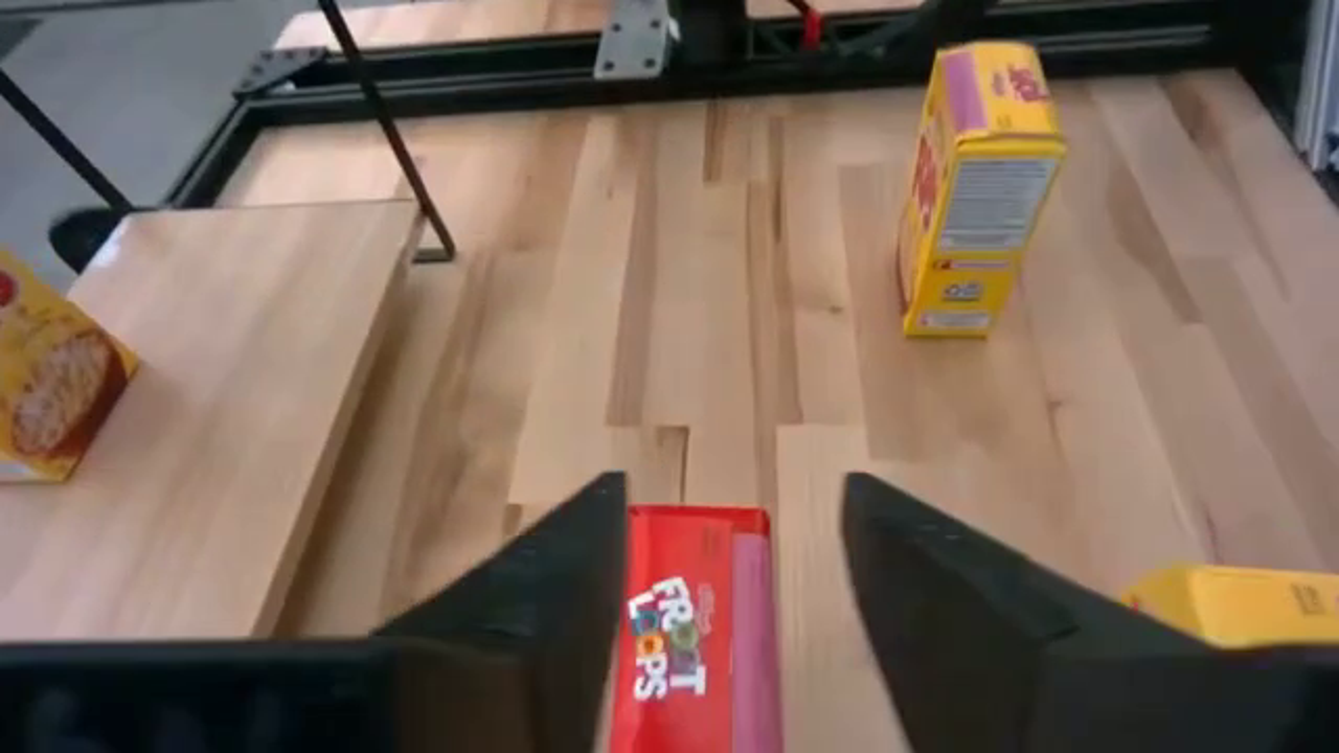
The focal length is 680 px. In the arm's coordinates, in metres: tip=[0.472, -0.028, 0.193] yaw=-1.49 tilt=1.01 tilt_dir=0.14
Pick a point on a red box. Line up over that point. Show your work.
Red box: at (695, 626)
Where the gripper would land: (745, 637)
Offset right in the image ~ -0.013 m
Offset up in the image ~ 0.002 m
Image right, in the arm's axes = (cos(yaw), sin(yaw)) = (cos(-1.49), sin(-1.49)) = (0.081, -0.997)
Image up, in the arm's axes = (-sin(yaw), cos(yaw)) = (0.997, 0.081)
Move = offset right * image right + offset up * image up = -0.013 * (0.081, -0.997) + 0.002 * (0.997, 0.081) = (0.001, 0.013) m
Target = tip + move = (0.472, -0.028) + (0.001, 0.013) = (0.473, -0.015) m
Distance to move = sqrt(0.001**2 + 0.013**2) = 0.013 m
Already lined up (within 0.02 m)? 0.013 < 0.02, so yes
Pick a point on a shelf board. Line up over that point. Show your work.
Shelf board: at (212, 438)
Where the gripper would land: (745, 637)
Offset right in the image ~ -0.244 m
Offset up in the image ~ 0.119 m
Image right, in the arm's axes = (cos(yaw), sin(yaw)) = (cos(-1.49), sin(-1.49)) = (0.081, -0.997)
Image up, in the arm's axes = (-sin(yaw), cos(yaw)) = (0.997, 0.081)
Move = offset right * image right + offset up * image up = -0.244 * (0.081, -0.997) + 0.119 * (0.997, 0.081) = (0.099, 0.253) m
Target = tip + move = (0.472, -0.028) + (0.099, 0.253) = (0.571, 0.225) m
Distance to move = sqrt(0.099**2 + 0.253**2) = 0.272 m
Already lined up (within 0.02 m)? 0.272 >= 0.02, so no
